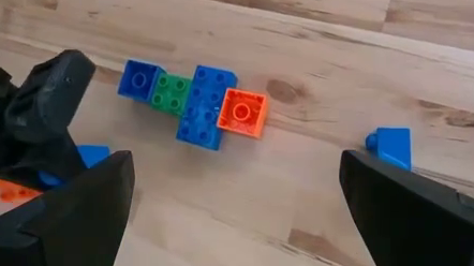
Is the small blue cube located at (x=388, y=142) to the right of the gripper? Yes.
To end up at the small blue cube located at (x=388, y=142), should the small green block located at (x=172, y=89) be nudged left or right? right
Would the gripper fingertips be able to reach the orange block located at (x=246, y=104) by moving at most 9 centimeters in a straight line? No.
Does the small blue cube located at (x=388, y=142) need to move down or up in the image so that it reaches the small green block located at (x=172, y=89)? up
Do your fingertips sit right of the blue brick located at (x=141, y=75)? Yes.
